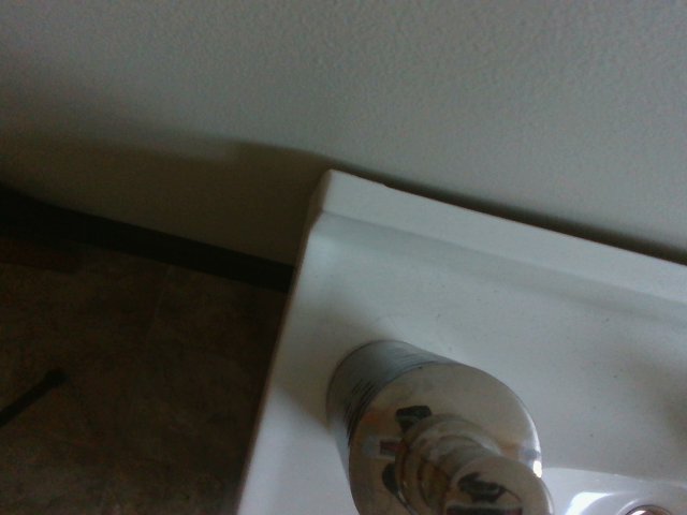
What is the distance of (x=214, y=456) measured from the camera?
3.710 feet

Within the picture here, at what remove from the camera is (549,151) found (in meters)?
0.218

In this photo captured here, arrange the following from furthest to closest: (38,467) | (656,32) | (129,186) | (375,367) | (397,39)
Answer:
1. (38,467)
2. (129,186)
3. (375,367)
4. (397,39)
5. (656,32)

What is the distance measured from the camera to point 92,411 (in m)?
1.121

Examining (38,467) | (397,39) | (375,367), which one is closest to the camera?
(397,39)

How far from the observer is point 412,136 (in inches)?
9.25

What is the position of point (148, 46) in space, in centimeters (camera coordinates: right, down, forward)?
(-6.4, -6.7, 21.4)

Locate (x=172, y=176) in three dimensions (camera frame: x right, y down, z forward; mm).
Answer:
(-120, -52, 455)

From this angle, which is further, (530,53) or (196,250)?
(196,250)

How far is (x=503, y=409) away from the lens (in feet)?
0.690

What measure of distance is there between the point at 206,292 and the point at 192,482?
0.326 m

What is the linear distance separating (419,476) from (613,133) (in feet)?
0.365

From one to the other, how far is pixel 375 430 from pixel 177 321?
0.989m

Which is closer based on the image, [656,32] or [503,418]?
[656,32]

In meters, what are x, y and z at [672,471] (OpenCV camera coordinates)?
(0.181, 0.122, 0.362)

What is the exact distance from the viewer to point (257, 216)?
0.548 meters

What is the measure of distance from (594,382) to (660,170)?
180 millimetres

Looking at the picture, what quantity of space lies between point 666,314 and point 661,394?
53 mm

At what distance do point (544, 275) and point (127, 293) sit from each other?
954 millimetres

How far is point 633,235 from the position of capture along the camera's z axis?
11.74 inches

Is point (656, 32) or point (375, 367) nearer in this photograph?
point (656, 32)

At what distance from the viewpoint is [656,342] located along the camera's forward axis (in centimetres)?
36.3

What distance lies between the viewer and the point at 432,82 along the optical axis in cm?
18.5
